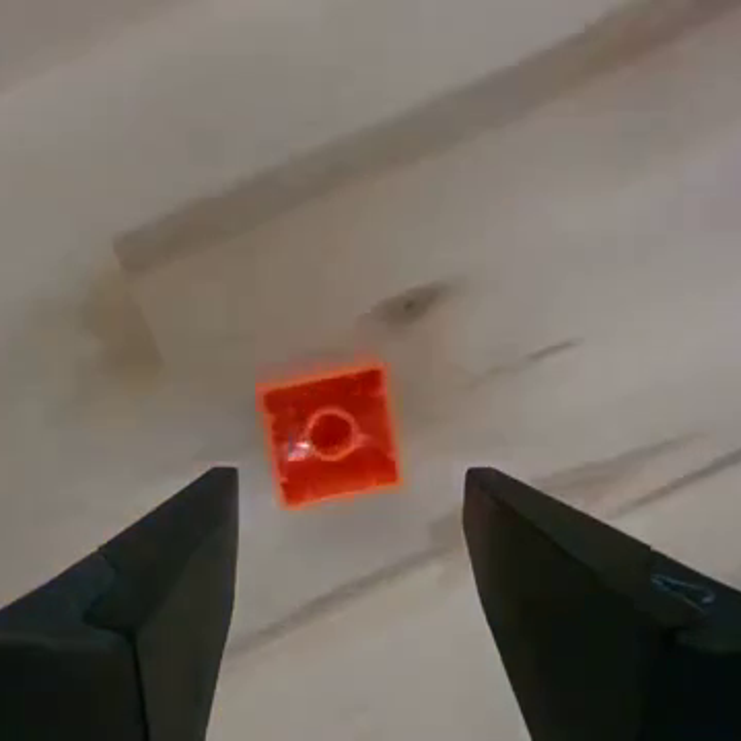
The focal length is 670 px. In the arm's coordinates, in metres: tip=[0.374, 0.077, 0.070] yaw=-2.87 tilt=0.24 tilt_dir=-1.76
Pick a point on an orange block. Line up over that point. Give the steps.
Orange block: at (326, 414)
Where the gripper would land: (311, 423)
Error right in the picture ≈ 0.003 m
Error up in the picture ≈ 0.002 m
Picture right, in the arm's axes = (cos(yaw), sin(yaw)) = (cos(-2.87), sin(-2.87)) = (-0.963, -0.268)
Picture up, in the arm's axes = (-sin(yaw), cos(yaw)) = (0.268, -0.963)
Move = error right * picture right + error up * picture up = 0.003 * (-0.963, -0.268) + 0.002 * (0.268, -0.963) = (-0.002, -0.003) m
Goal = tip + move = (0.374, 0.077) + (-0.002, -0.003) = (0.372, 0.074) m
Distance to move = sqrt((-0.002)^2 + (-0.003)^2) = 0.004 m
Lined up before the move (within 0.02 m)? 0.004 < 0.02, so yes
